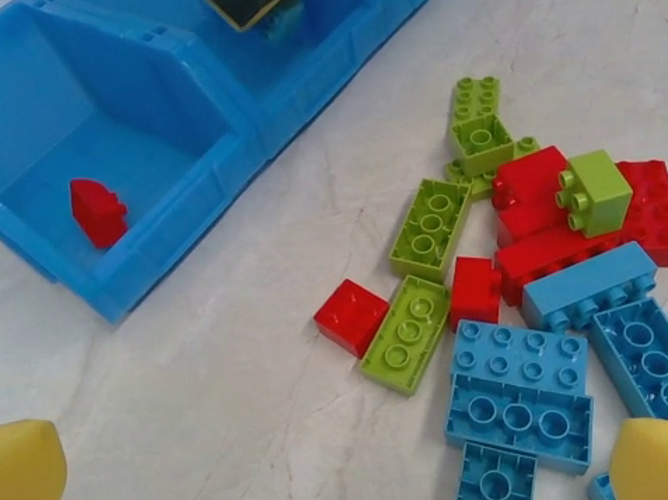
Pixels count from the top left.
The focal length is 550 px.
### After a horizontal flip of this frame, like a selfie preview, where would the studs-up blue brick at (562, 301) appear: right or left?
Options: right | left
left

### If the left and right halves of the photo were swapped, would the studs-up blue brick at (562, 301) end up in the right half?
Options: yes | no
no

